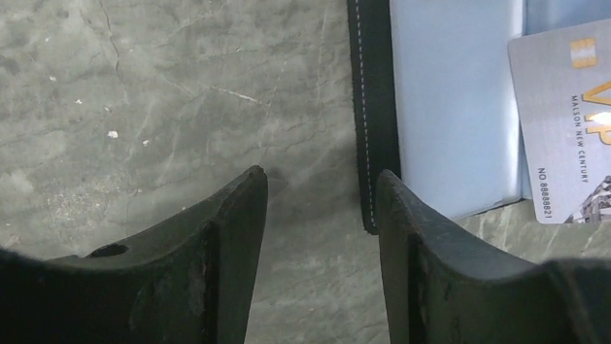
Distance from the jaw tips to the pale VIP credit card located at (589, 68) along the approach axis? Around 44 millimeters to go.
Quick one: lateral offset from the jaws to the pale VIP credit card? Best guess: 106 millimeters right.
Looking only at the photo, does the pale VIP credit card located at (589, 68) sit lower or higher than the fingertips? In the photo, the pale VIP credit card located at (589, 68) appears higher than the fingertips.
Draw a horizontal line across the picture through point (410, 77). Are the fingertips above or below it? In the picture, the fingertips are below point (410, 77).
